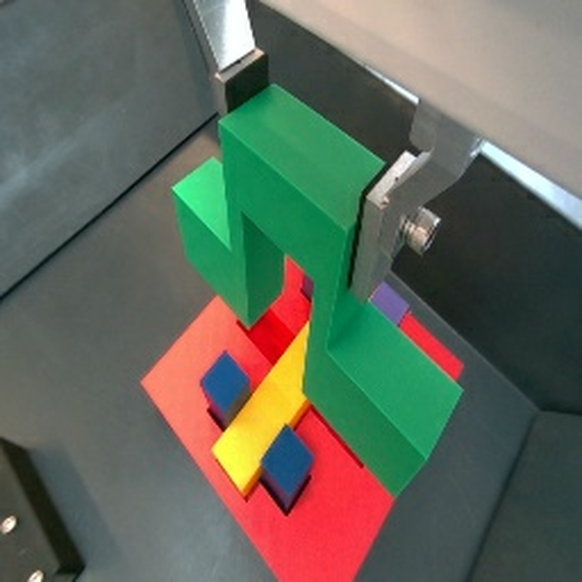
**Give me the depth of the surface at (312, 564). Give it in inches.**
11.4

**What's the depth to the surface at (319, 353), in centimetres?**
16.0

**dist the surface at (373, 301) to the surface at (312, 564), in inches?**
6.9

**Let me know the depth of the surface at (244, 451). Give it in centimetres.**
29.6

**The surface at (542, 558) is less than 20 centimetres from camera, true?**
no

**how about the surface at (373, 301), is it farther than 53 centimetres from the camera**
no

